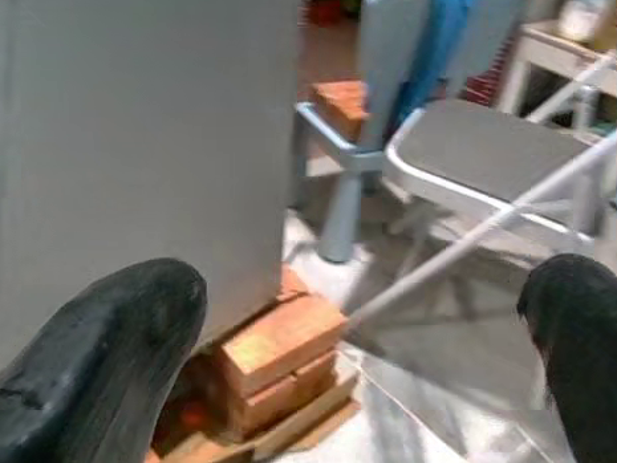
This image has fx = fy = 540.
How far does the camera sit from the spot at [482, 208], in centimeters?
The spot at [482, 208] sits about 83.7 cm away.
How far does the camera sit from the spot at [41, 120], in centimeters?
The spot at [41, 120] sits about 44.7 cm away.
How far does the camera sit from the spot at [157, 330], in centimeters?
The spot at [157, 330] sits about 8.0 cm away.
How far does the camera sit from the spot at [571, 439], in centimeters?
The spot at [571, 439] sits about 8.4 cm away.
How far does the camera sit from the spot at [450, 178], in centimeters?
The spot at [450, 178] sits about 86.0 cm away.
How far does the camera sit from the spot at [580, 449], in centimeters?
The spot at [580, 449] sits about 8.1 cm away.
